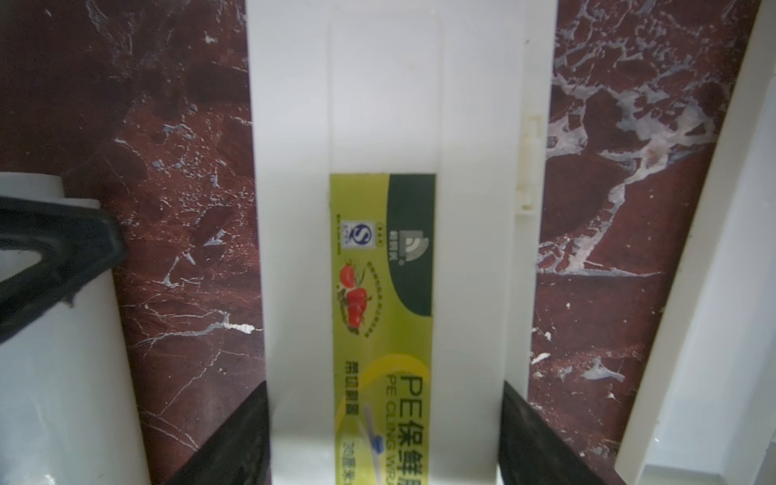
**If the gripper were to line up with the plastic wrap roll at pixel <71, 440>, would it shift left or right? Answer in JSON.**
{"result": "left"}

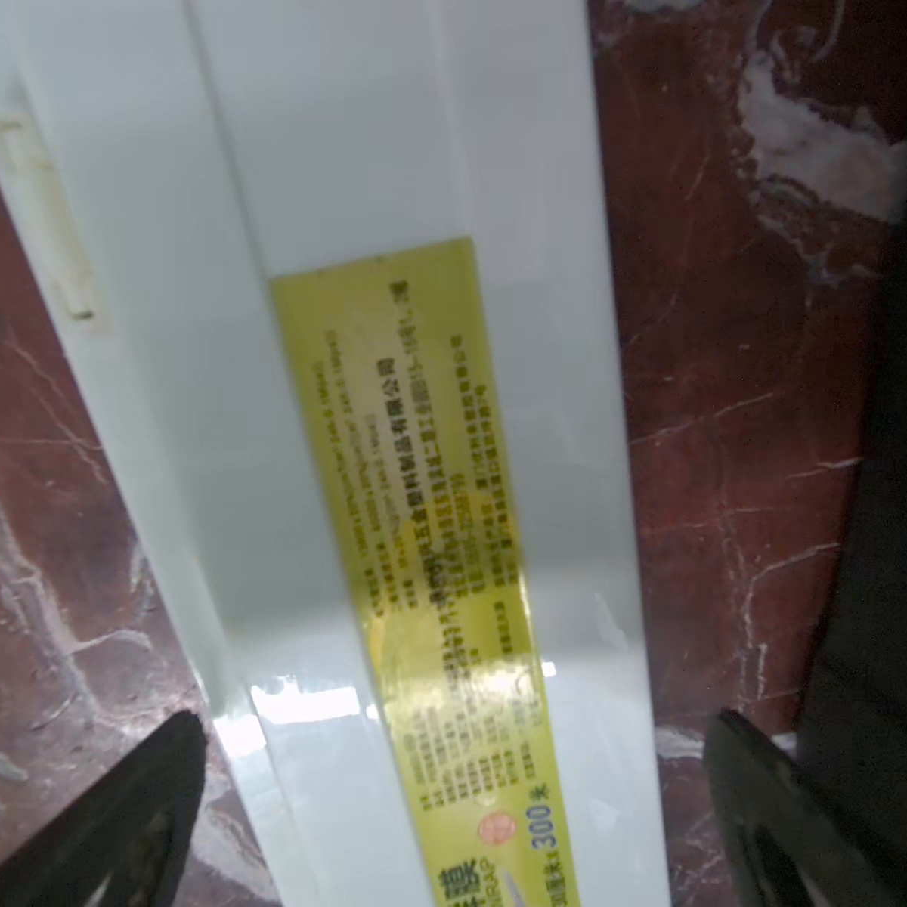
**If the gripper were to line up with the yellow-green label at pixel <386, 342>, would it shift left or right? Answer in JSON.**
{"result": "left"}

